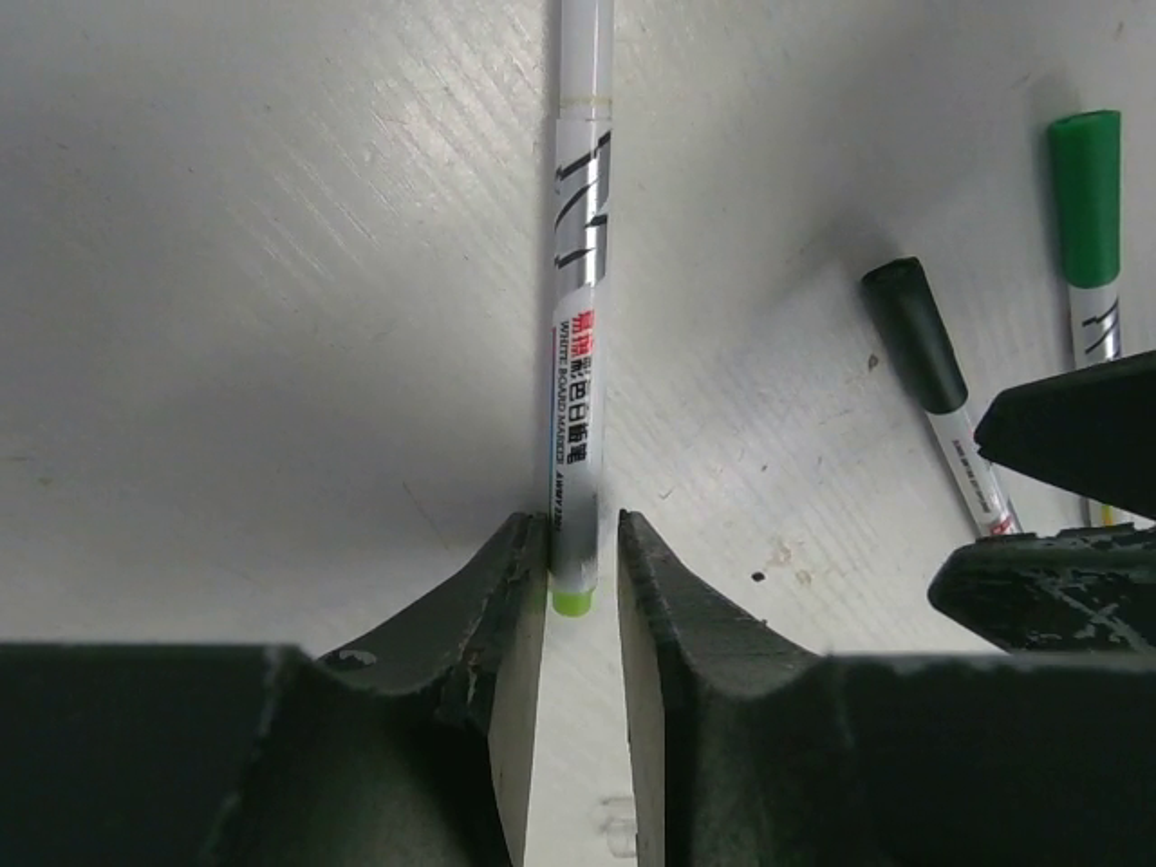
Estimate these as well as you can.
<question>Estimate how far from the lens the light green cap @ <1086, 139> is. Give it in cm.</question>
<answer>Around 14.9 cm.</answer>
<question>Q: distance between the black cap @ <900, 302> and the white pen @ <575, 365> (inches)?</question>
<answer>The distance is about 2.8 in.</answer>
